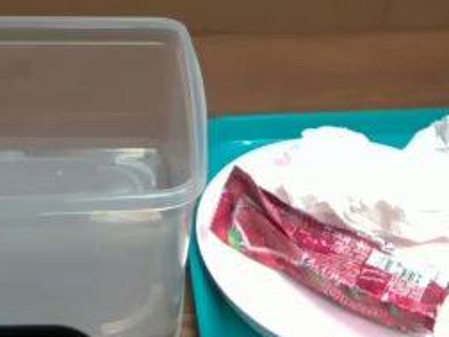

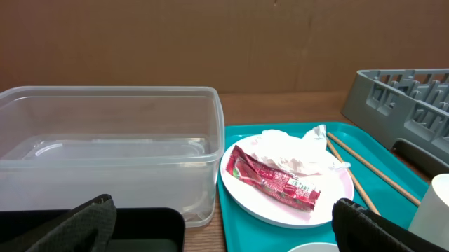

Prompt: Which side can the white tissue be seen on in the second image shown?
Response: right

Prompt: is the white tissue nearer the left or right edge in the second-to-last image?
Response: right

